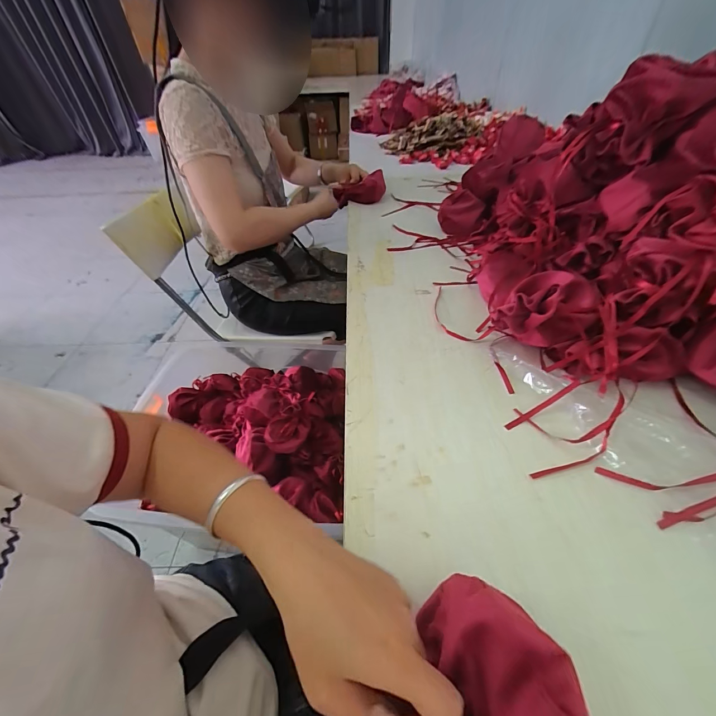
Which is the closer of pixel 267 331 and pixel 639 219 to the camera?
pixel 639 219

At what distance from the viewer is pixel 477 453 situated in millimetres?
341

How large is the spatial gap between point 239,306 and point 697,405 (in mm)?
924

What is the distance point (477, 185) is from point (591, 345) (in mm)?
435

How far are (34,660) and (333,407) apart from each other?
2.386 feet

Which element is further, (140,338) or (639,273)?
(140,338)

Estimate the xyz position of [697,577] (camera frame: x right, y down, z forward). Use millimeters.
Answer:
(270, 174, 256)

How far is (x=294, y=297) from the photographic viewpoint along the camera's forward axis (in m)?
0.906

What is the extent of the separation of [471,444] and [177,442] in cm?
29.3

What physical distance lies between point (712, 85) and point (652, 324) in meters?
0.250

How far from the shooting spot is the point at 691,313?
0.364 metres

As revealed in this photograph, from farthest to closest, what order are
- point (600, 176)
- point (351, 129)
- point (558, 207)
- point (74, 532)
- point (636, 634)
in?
point (351, 129), point (558, 207), point (600, 176), point (636, 634), point (74, 532)

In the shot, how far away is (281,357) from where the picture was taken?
1.245 meters

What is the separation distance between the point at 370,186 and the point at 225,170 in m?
0.355

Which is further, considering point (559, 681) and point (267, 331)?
point (267, 331)

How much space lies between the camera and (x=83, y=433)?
0.231 meters

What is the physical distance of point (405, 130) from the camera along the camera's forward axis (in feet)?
4.083

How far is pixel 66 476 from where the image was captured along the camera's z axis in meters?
0.217

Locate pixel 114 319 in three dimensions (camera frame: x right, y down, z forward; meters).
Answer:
(-1.364, -0.218, 1.808)

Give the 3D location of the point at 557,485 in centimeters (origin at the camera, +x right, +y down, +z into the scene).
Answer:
(19.5, 12.4, 31.4)

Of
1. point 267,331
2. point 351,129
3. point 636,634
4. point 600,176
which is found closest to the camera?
point 636,634

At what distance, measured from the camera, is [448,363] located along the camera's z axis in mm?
438

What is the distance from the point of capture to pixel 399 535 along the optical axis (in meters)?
0.288
